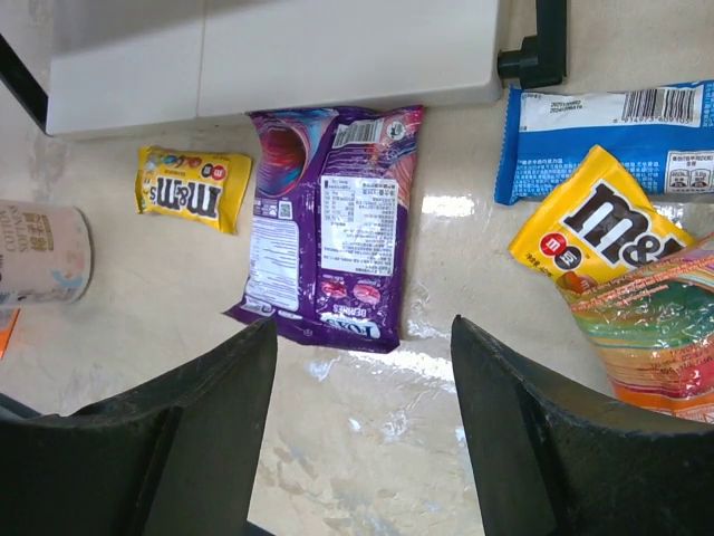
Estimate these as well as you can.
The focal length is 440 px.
Gripper's trailing side when heading for the orange-striped packet located at (659, 335), camera view: right or left? -> Left
Which way does the blue bag located at (613, 134) travel if it's shoved outward, away from the photo's middle, left or right? -> Right
